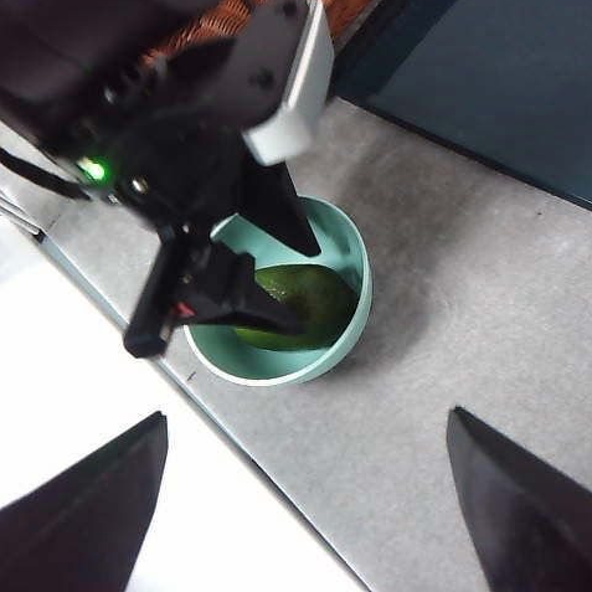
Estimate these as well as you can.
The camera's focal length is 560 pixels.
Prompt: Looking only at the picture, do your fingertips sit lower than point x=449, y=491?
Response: No.

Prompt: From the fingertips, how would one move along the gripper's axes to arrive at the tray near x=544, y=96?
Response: 15.0 cm right / 5.9 cm up / 27.3 cm forward.

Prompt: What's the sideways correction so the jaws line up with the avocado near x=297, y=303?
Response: 0.6 cm left.

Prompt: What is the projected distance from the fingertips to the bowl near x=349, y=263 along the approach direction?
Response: 22.9 cm.

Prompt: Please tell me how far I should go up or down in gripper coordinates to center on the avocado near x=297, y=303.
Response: 4.9 cm down.

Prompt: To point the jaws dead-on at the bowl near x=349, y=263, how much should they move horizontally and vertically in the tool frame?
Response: 2.7 cm right / 3.8 cm down.

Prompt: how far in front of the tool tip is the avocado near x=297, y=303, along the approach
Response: 19.1 cm.

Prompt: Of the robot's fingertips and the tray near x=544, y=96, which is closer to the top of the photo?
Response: The tray near x=544, y=96.

